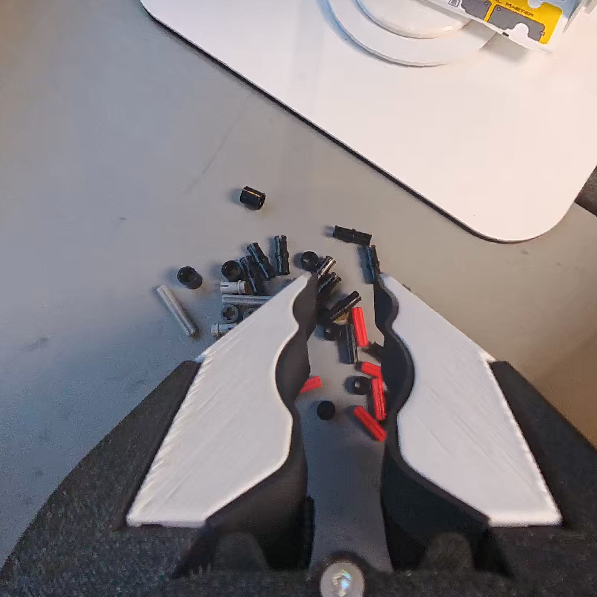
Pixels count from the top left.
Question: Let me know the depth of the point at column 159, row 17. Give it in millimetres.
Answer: The camera is 201 mm from the point at column 159, row 17.

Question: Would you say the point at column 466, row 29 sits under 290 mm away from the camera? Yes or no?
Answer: yes

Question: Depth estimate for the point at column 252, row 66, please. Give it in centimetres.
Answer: Roughly 19.2 cm from the viewpoint.

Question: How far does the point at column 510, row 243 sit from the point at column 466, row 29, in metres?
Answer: Roughly 0.100 m.

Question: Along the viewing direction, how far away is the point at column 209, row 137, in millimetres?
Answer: About 190 mm from the camera.

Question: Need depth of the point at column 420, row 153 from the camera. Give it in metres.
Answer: 0.178 m or so.

